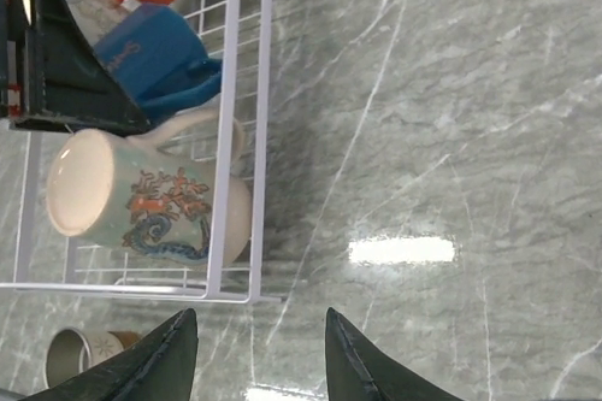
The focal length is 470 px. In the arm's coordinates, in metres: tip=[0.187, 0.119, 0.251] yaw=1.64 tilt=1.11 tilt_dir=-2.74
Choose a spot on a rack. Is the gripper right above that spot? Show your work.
Rack: at (230, 12)
Where the gripper would land: (453, 325)
Offset right in the image ≈ -0.132 m
Offset up in the image ≈ 0.243 m
Image right, in the arm's axes = (cos(yaw), sin(yaw)) = (cos(1.64), sin(1.64)) = (-0.069, 0.998)
Image up, in the arm's axes = (-sin(yaw), cos(yaw)) = (-0.998, -0.069)
Move = offset right × image right + offset up × image up = -0.132 × (-0.069, 0.998) + 0.243 × (-0.998, -0.069) = (-0.233, -0.149) m
New position = tip + move = (0.187, 0.119) + (-0.233, -0.149) = (-0.046, -0.030) m
Length of the move = √((-0.233)² + (-0.149)²) = 0.277 m
Lined up (within 0.02 m)? 0.277 ≥ 0.02, so no
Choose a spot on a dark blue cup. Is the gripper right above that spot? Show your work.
Dark blue cup: at (152, 52)
Where the gripper would land: (453, 325)
Offset right in the image ≈ -0.180 m
Offset up in the image ≈ 0.208 m
Image right, in the arm's axes = (cos(yaw), sin(yaw)) = (cos(1.64), sin(1.64)) = (-0.069, 0.998)
Image up, in the arm's axes = (-sin(yaw), cos(yaw)) = (-0.998, -0.069)
Move = offset right × image right + offset up × image up = -0.180 × (-0.069, 0.998) + 0.208 × (-0.998, -0.069) = (-0.195, -0.194) m
New position = tip + move = (0.187, 0.119) + (-0.195, -0.194) = (-0.008, -0.075) m
Length of the move = √((-0.195)² + (-0.194)²) = 0.275 m
Lined up (within 0.02 m)? 0.275 ≥ 0.02, so no
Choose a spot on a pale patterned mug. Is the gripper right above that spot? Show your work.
Pale patterned mug: at (119, 193)
Where the gripper would land: (453, 325)
Offset right in the image ≈ -0.159 m
Offset up in the image ≈ 0.082 m
Image right, in the arm's axes = (cos(yaw), sin(yaw)) = (cos(1.64), sin(1.64)) = (-0.069, 0.998)
Image up, in the arm's axes = (-sin(yaw), cos(yaw)) = (-0.998, -0.069)
Move = offset right × image right + offset up × image up = -0.159 × (-0.069, 0.998) + 0.082 × (-0.998, -0.069) = (-0.071, -0.164) m
New position = tip + move = (0.187, 0.119) + (-0.071, -0.164) = (0.116, -0.045) m
Length of the move = √((-0.071)² + (-0.164)²) = 0.179 m
Lined up (within 0.02 m)? 0.179 ≥ 0.02, so no
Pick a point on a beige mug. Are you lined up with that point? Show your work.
Beige mug: at (75, 351)
Where the gripper would land: (453, 325)
Offset right in the image ≈ -0.373 m
Offset up in the image ≈ -0.028 m
Image right, in the arm's axes = (cos(yaw), sin(yaw)) = (cos(1.64), sin(1.64)) = (-0.069, 0.998)
Image up, in the arm's axes = (-sin(yaw), cos(yaw)) = (-0.998, -0.069)
Move = offset right × image right + offset up × image up = -0.373 × (-0.069, 0.998) + (-0.028) × (-0.998, -0.069) = (0.054, -0.370) m
New position = tip + move = (0.187, 0.119) + (0.054, -0.370) = (0.241, -0.251) m
Length of the move = √(0.054² + (-0.370)²) = 0.374 m
Lined up (within 0.02 m)? 0.374 ≥ 0.02, so no
